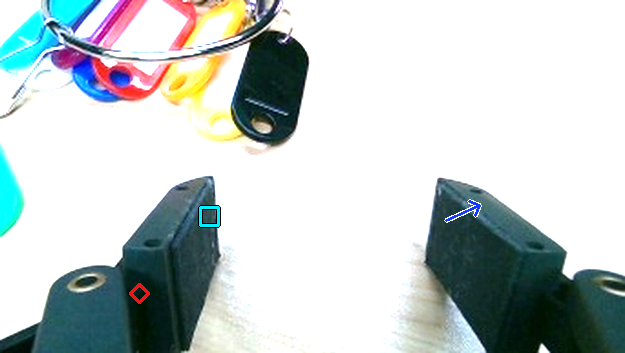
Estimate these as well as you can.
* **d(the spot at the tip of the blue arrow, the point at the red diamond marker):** 7 cm
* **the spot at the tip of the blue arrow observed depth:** 8 cm
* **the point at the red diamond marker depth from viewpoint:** 6 cm
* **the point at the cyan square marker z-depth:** 9 cm
